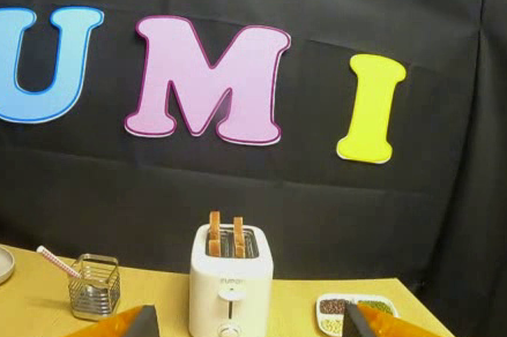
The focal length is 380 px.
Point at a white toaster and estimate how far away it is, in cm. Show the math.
Location: (228, 278)
Edge pixels: (189, 283), (270, 287)
Apparent span = sqrt((270 - 189)^2 + (287 - 283)^2) = 81 px
Physical span: about 11.3 cm
Distance = focal length * physical span / apparent span = 380 * 11.3 / 81 = 53.0 cm
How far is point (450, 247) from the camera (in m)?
0.957
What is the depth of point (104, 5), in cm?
75.0
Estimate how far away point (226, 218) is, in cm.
82.8
